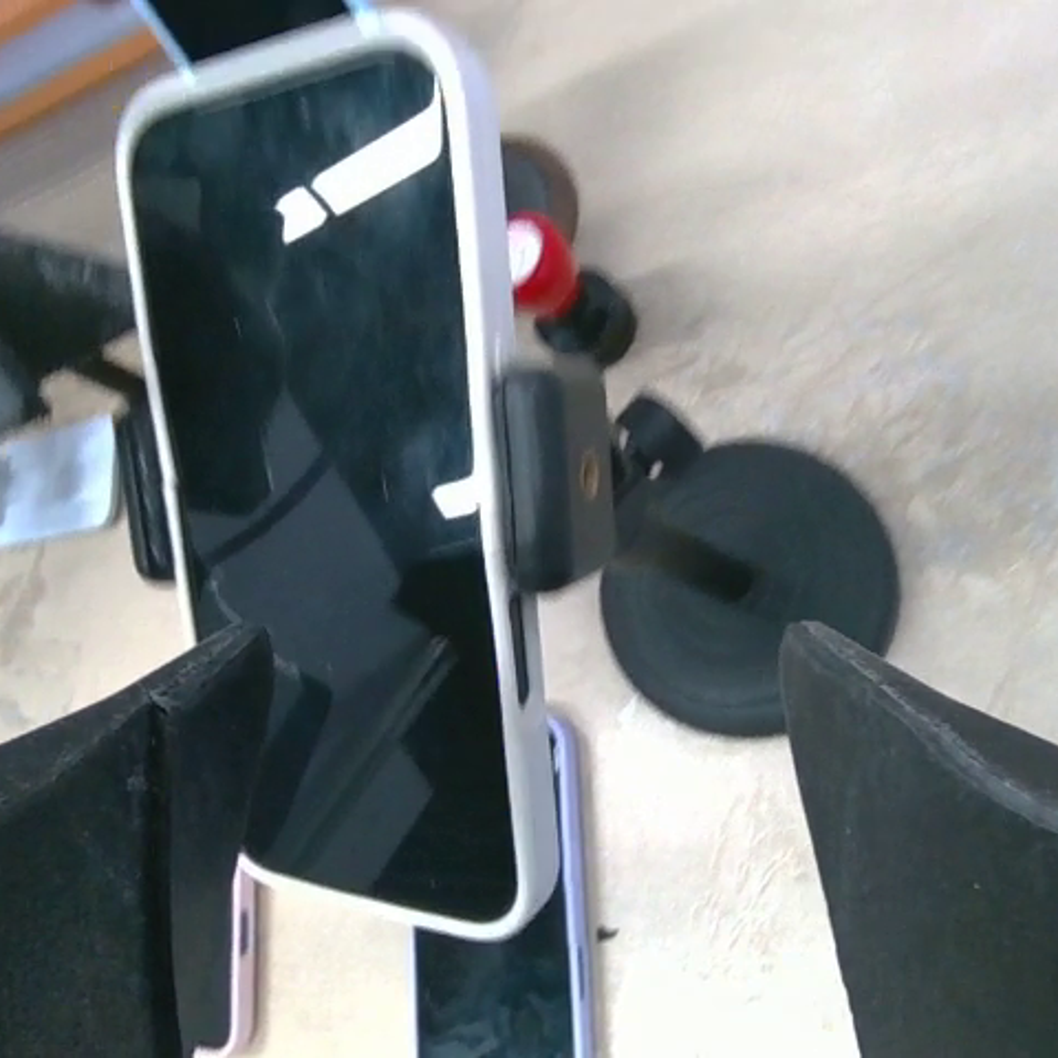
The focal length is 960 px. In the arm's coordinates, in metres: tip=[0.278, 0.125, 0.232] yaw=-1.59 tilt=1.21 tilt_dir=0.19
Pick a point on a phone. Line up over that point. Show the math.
Phone: pixel (307, 153)
Where the gripper would land: (531, 643)
Gap right in the picture ≈ -0.021 m
Gap up in the picture ≈ 0.076 m
Picture right, in the arm's axes = (cos(yaw), sin(yaw)) = (cos(-1.59), sin(-1.59)) = (-0.019, -1.000)
Picture up, in the arm's axes = (-sin(yaw), cos(yaw)) = (1.000, -0.019)
Move = gap right × picture right + gap up × picture up = -0.021 × (-0.019, -1.000) + 0.076 × (1.000, -0.019) = (0.076, 0.020) m
Target = tip + move = (0.278, 0.125) + (0.076, 0.020) = (0.354, 0.145) m
Length of the move = √(0.076² + 0.020²) = 0.079 m
Lined up to begin with (within 0.02 m)? 0.079 ≥ 0.02, so no
